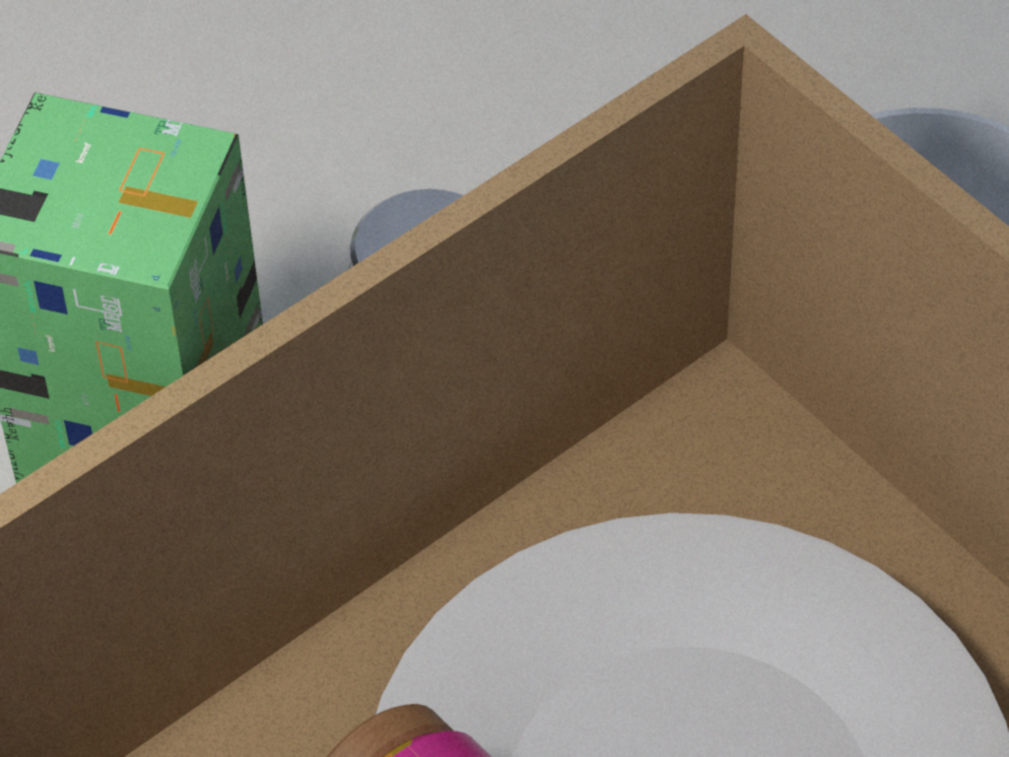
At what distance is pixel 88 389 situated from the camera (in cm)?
107.0

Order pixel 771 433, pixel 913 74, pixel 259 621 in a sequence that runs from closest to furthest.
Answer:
pixel 259 621, pixel 771 433, pixel 913 74

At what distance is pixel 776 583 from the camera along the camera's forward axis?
45.94 inches

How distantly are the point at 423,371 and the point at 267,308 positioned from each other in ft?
0.567

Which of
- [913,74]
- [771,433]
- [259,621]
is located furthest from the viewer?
[913,74]

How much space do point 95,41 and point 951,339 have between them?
17.03 inches

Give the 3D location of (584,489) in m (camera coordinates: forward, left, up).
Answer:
(1.211, -0.030, -0.042)

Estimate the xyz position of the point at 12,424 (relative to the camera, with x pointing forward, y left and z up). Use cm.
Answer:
(110.0, 17.0, -1.6)

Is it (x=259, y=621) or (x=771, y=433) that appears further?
(x=771, y=433)

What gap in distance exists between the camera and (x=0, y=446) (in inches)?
48.52

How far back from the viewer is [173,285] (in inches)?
40.02

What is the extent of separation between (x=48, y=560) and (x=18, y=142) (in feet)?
0.454

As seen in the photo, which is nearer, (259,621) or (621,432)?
(259,621)

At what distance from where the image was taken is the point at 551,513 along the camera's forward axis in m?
1.204

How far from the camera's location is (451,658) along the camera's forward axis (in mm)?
1147

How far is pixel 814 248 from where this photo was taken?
1.159 meters

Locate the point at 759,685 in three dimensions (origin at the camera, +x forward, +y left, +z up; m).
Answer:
(1.152, -0.092, -0.111)

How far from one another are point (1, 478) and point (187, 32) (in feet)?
0.790

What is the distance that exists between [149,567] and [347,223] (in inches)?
10.33

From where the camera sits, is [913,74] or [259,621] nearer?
[259,621]

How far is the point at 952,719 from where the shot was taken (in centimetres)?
112.9

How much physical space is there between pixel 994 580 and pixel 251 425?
0.298 meters

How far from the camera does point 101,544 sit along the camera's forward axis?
1.046 meters
